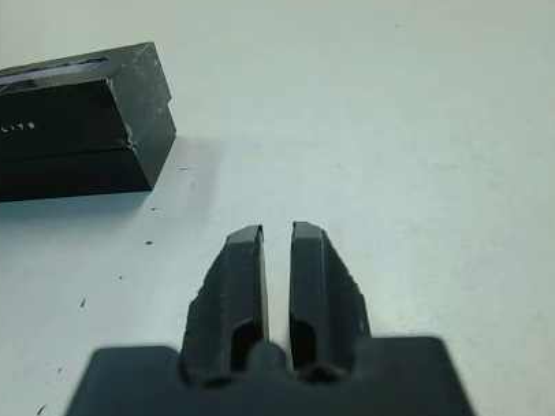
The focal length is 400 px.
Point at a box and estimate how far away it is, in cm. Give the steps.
Position in the image: (67, 126)
Edge pixels: (22, 67), (46, 196)
Apparent size = sqrt((46 - 22)^2 + (196 - 67)^2) = 131 px
Physical size: about 6.7 cm
Depth = focal length * physical size / apparent size = 400 * 6.7 / 131 = 20.5 cm
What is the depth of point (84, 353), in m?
0.147
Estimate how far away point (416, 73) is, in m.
0.249
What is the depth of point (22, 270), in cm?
18.3
